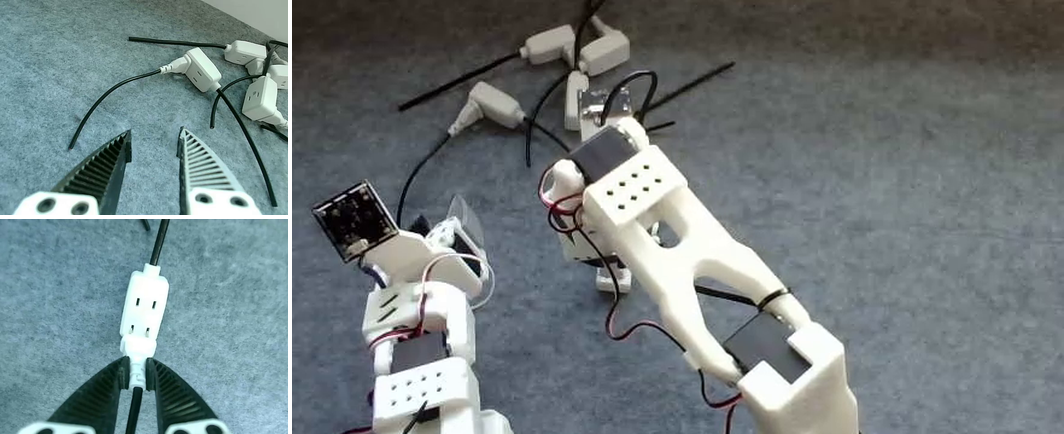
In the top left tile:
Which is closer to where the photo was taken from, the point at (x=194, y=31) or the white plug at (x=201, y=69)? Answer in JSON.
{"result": "white plug at (x=201, y=69)"}
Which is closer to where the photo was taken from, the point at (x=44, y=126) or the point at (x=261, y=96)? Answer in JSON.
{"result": "point at (x=44, y=126)"}
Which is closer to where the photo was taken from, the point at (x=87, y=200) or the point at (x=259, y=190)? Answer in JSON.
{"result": "point at (x=87, y=200)"}
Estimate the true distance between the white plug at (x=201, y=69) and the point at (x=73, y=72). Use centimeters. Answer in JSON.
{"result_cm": 14.0}
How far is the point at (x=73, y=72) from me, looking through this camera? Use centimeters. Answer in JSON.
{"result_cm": 22.1}
